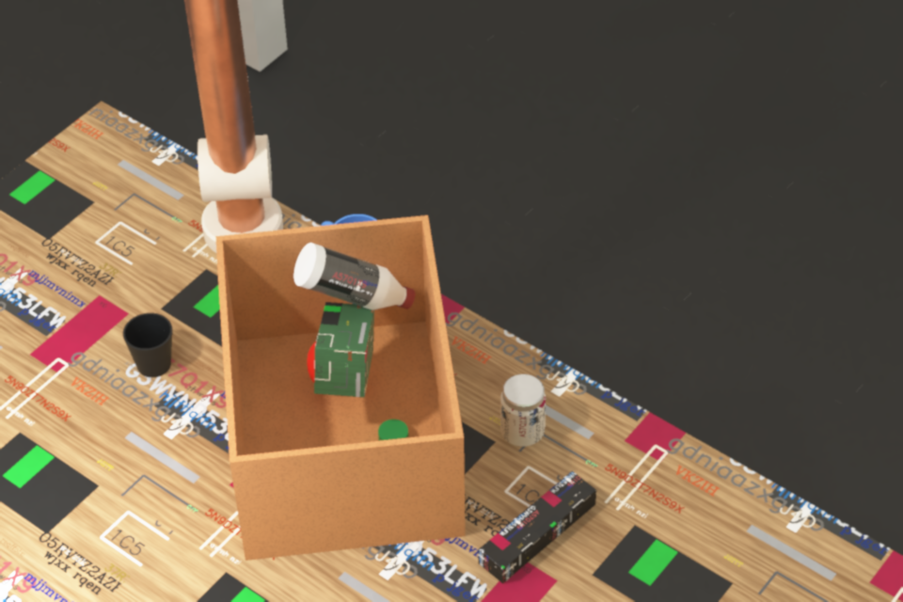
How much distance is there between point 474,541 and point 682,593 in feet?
0.95

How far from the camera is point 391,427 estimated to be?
2.83m

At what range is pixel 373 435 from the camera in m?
2.85

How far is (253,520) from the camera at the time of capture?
2.65 metres

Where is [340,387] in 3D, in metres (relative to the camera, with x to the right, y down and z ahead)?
(-0.153, 0.118, 2.749)

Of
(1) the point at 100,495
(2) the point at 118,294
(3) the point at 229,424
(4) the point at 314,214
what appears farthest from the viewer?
(4) the point at 314,214

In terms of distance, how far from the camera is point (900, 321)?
156.54 inches

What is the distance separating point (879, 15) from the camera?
4.59 meters

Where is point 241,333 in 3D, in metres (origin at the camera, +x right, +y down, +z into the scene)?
(-0.310, 0.048, 2.963)

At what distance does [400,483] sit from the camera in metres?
2.63

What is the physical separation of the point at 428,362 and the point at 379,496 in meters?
0.34

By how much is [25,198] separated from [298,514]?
2.746ft

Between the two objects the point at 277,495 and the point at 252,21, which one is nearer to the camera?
the point at 277,495

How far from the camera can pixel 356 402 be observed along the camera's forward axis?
2894 mm

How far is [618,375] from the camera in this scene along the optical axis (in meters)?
3.89

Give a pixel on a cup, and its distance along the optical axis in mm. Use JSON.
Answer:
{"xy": [150, 343], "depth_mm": 2951}

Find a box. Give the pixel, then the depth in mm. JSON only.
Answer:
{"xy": [343, 350], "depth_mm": 2717}

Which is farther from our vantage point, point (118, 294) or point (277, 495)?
point (118, 294)

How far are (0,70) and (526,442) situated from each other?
84.29 inches
